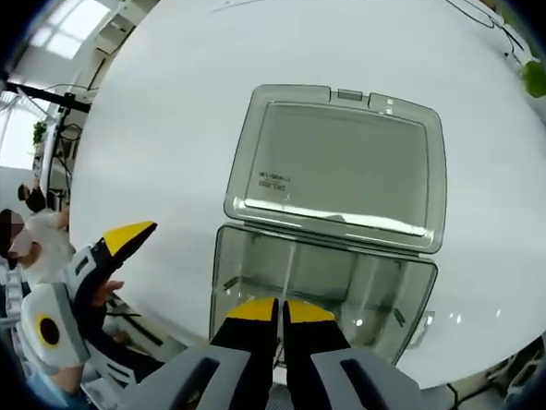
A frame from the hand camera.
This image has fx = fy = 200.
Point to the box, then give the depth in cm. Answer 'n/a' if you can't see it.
(235, 264), 16.4 cm
